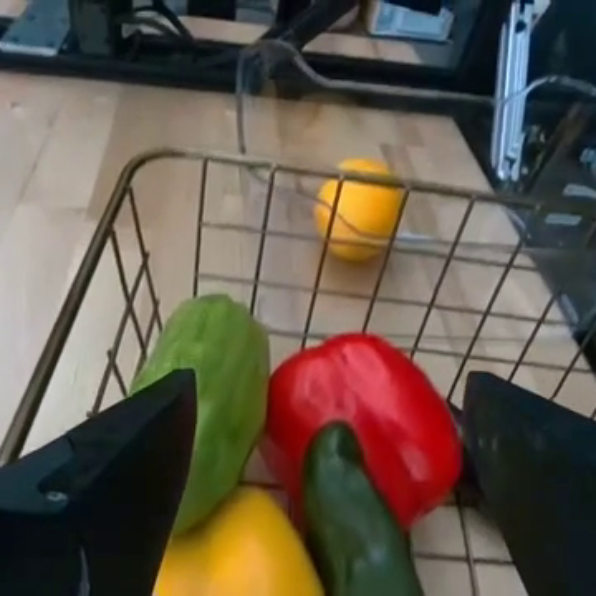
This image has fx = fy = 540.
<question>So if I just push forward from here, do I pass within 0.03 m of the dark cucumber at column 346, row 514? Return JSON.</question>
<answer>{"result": false}</answer>
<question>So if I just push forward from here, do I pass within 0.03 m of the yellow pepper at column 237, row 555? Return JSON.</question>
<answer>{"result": false}</answer>
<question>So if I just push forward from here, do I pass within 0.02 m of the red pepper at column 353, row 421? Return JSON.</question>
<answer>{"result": false}</answer>
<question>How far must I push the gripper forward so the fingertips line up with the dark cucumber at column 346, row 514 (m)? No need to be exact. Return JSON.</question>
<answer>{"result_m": 0.04}</answer>
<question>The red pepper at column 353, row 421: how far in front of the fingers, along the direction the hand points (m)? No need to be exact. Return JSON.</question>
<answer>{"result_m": 0.08}</answer>
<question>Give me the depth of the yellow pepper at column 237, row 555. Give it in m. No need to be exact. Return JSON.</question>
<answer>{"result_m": 0.15}</answer>
